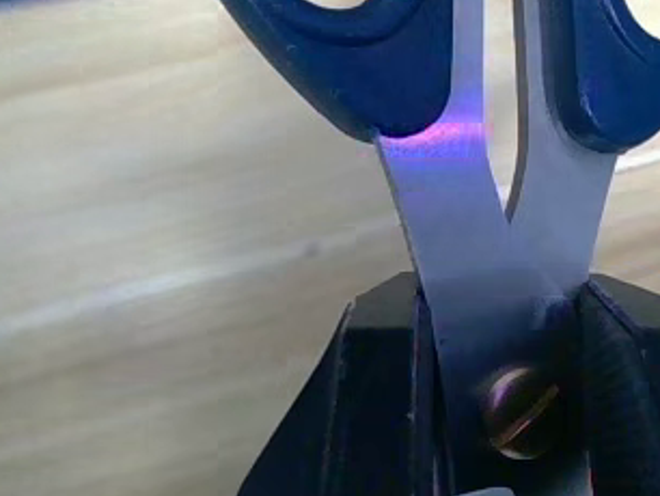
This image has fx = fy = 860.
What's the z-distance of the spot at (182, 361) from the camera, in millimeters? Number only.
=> 197
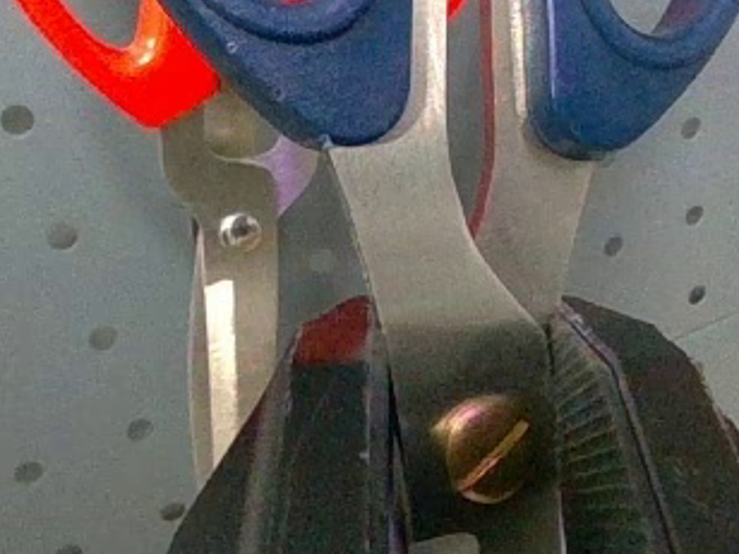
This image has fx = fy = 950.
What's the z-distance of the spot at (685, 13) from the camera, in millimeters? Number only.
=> 95
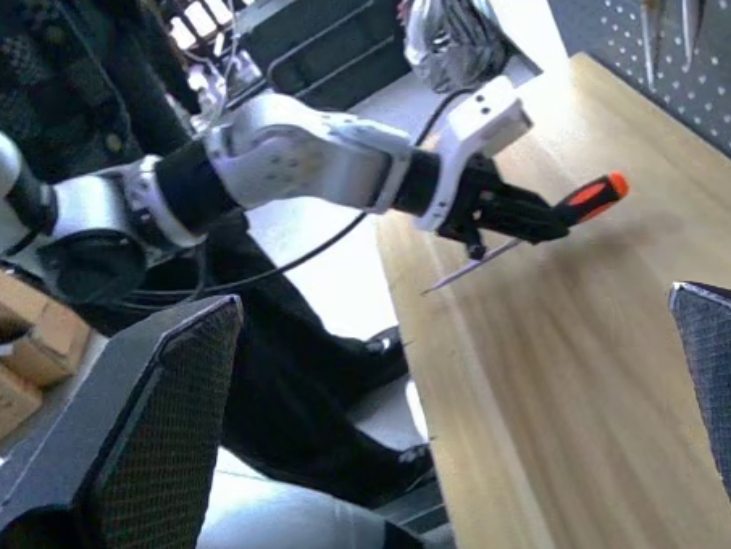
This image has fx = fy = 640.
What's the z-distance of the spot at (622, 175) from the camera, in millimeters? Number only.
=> 476
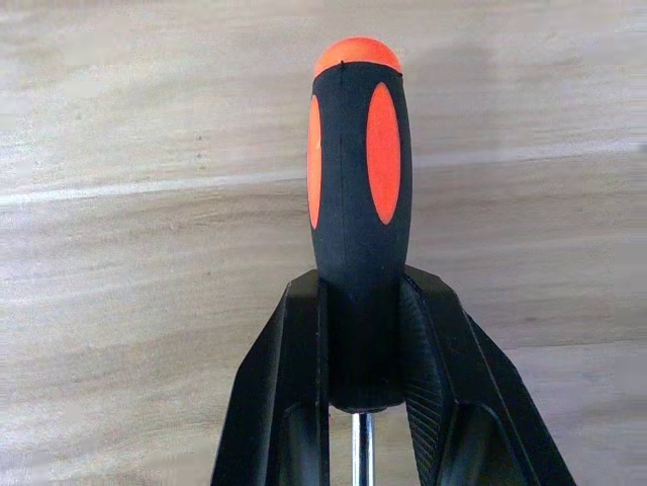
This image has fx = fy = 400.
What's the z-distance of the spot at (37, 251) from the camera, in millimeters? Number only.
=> 125
